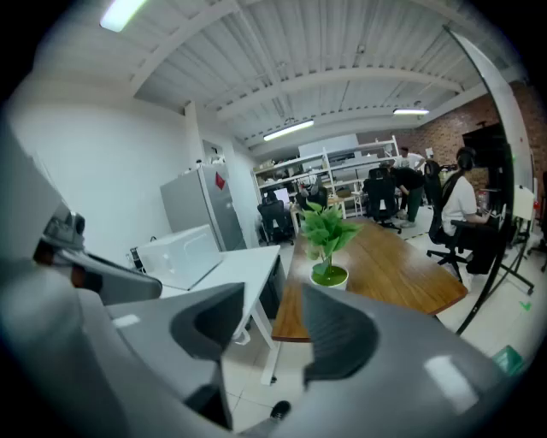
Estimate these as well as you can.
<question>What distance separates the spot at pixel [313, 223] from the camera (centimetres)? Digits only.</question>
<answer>31.6</answer>
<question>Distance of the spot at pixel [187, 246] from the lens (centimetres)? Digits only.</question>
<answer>55.2</answer>
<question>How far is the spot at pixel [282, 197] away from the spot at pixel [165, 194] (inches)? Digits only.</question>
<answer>95.1</answer>
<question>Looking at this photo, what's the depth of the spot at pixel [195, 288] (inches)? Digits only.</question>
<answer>20.1</answer>
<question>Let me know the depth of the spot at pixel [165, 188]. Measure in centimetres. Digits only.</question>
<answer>100.2</answer>
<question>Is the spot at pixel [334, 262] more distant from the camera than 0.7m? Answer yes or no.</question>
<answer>no</answer>
